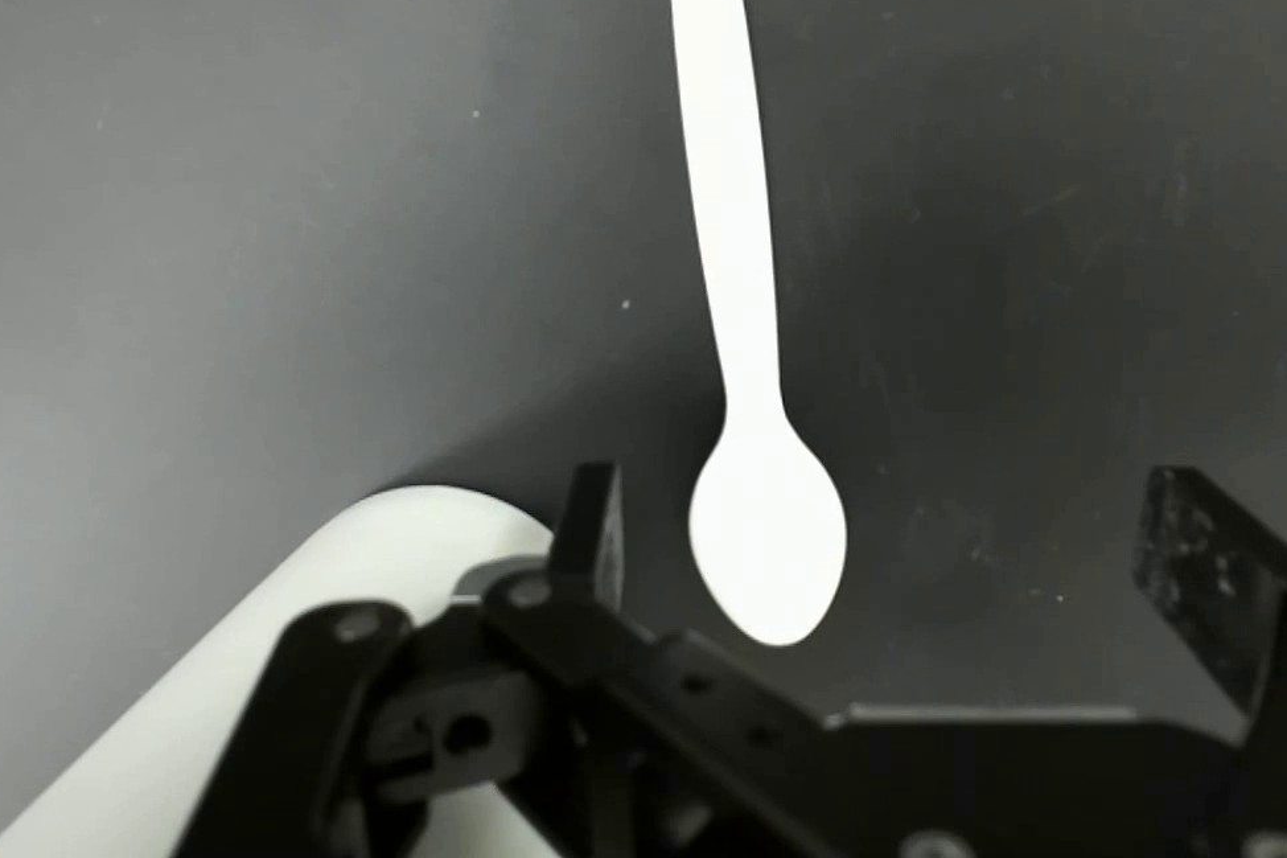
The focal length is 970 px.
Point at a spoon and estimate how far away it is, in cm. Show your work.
Pixel: (736, 237)
Opposite edges: (747, 17), (772, 646)
Size in the image = √((772 - 747)² + (646 - 17)²) = 629 px
Actual size ≈ 12.7 cm
Depth = focal length × actual size / size in the image = 970 × 12.7 / 629 = 19.6 cm
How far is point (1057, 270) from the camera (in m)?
0.179
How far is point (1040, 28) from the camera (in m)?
0.164
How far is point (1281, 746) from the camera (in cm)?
8.2
